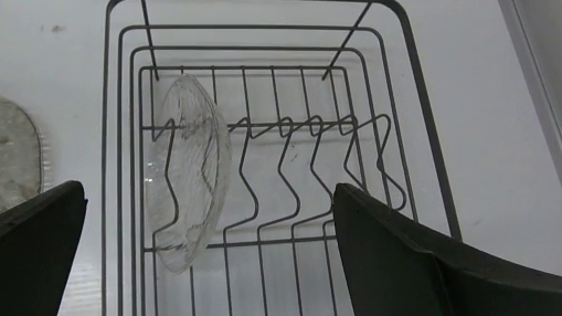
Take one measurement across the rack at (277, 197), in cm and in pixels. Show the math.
Actual span ≈ 29.0 cm
Edges: (101, 197), (451, 197)
Apparent span = 451 - 101 = 350 px
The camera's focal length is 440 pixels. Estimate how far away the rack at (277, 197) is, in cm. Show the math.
Depth = focal length · actual span / apparent span = 440 · 29.0 / 350 = 36.5 cm
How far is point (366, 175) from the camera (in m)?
0.430
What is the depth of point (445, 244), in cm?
9.1
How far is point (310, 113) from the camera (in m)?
0.444
